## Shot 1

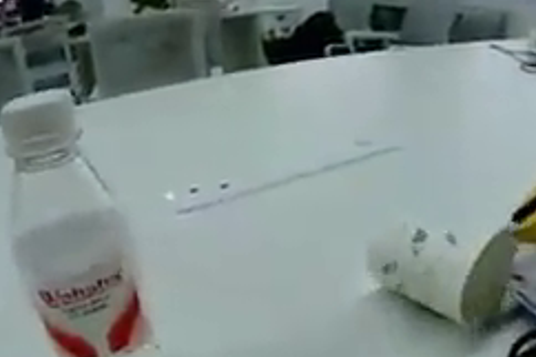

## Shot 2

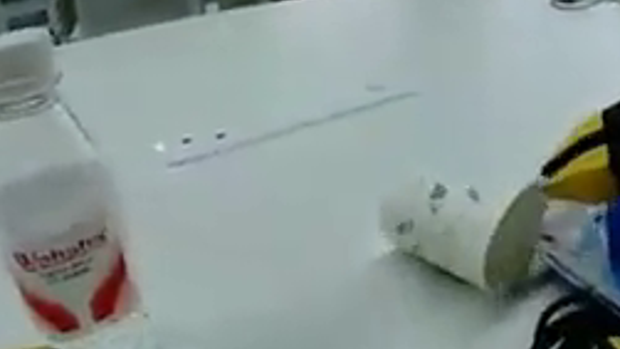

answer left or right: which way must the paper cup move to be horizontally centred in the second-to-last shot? left
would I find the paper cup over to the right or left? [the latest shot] right
